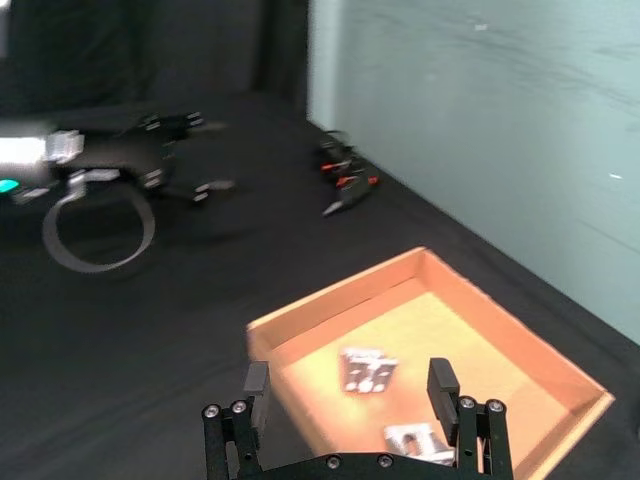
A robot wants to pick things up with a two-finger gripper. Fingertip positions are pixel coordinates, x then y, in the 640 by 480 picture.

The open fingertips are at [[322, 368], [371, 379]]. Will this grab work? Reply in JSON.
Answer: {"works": false, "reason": "finger_hits_object"}

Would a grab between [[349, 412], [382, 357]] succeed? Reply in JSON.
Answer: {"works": true}

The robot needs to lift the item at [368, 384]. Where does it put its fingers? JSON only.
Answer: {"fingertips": [[323, 394], [405, 372]]}

